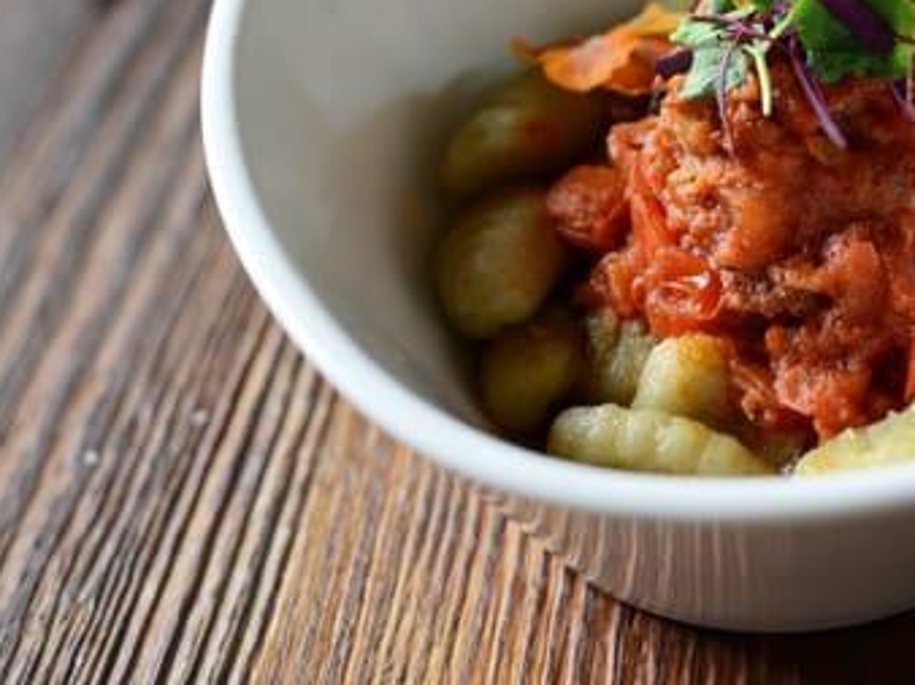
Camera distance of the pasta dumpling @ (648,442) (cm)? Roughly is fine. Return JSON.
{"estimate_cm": 36}
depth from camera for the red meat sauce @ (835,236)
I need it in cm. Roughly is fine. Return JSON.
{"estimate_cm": 38}
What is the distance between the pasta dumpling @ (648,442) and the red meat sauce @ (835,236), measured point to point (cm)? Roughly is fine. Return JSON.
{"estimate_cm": 4}
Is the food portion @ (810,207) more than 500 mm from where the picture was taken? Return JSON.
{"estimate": false}
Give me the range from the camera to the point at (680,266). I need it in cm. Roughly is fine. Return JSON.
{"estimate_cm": 39}
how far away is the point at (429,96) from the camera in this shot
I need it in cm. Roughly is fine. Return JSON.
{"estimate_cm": 44}
